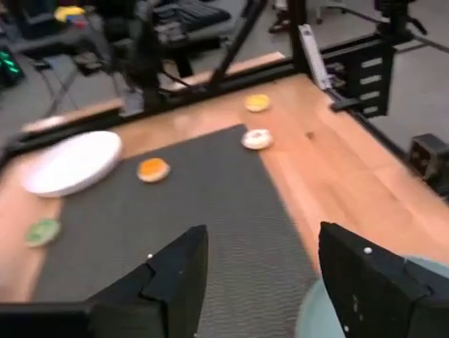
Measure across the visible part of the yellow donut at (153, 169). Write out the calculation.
True size ~ 5.6 cm
Edges: (138, 170), (169, 170)
Size in pixels = 169 - 138 = 31 px
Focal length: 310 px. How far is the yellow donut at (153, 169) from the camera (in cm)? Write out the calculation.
Depth = focal length * true size / size in pixels = 310 * 5.6 / 31 = 56.0 cm
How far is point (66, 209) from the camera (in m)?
0.528
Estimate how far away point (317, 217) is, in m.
0.402
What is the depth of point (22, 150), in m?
0.728
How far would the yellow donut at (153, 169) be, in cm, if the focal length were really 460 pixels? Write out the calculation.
Depth = focal length * true size / size in pixels = 460 * 5.6 / 31 = 83.1 cm
